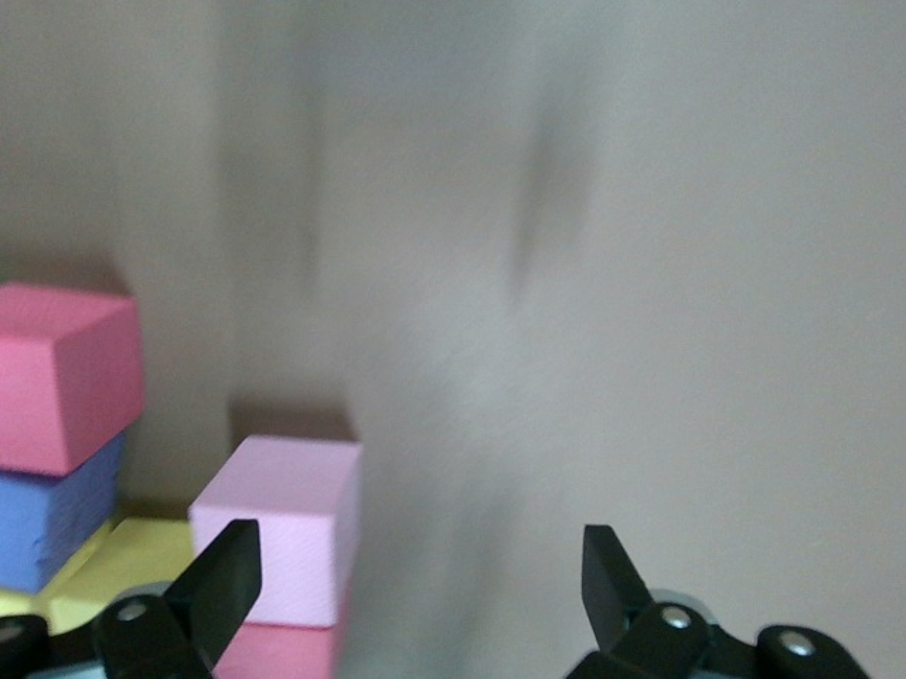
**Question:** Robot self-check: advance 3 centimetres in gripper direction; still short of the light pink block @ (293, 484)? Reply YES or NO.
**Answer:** YES.

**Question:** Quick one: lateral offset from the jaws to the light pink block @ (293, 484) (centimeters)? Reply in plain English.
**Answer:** About 6.1 centimetres to the left.

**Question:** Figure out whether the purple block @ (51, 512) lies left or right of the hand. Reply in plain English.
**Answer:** It's left for the purple block @ (51, 512).

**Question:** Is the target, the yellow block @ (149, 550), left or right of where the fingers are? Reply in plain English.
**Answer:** Left, that's it.

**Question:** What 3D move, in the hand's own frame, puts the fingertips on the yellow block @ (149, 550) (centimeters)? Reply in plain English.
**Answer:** It's 14.8 centimetres to the left, 5.3 centimetres down and 11.0 centimetres forward.

